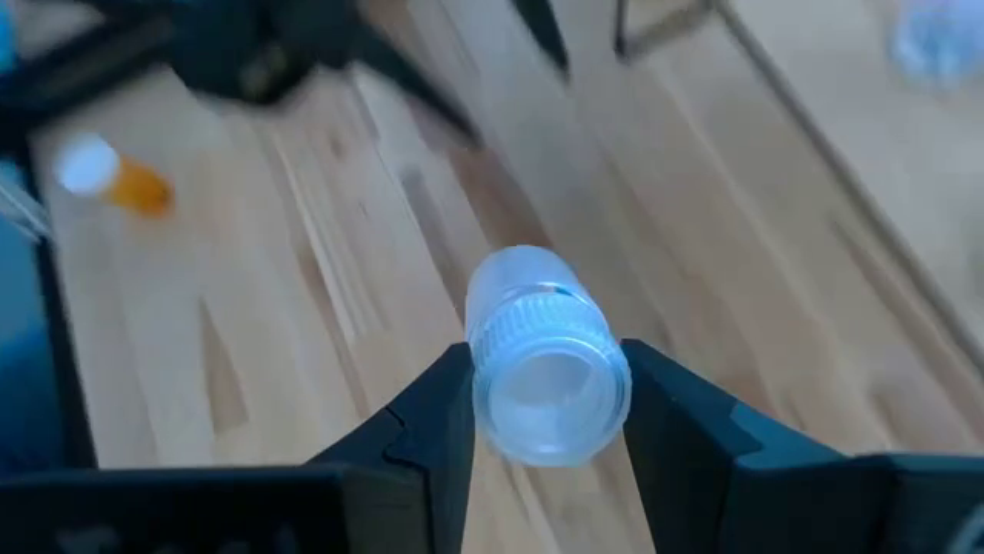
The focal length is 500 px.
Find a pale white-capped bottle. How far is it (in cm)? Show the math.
Pixel: (541, 370)
Edges: (473, 363), (622, 348)
Apparent size = √((622 − 473)² + (363 − 348)²) = 150 px
Real size ≈ 2.9 cm
Distance from the camera = focal length × real size ÷ apparent size = 500 × 2.9 ÷ 150 = 9.7 cm
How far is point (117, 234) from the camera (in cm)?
43.9
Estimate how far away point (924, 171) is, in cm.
20.6
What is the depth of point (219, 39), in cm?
18.7
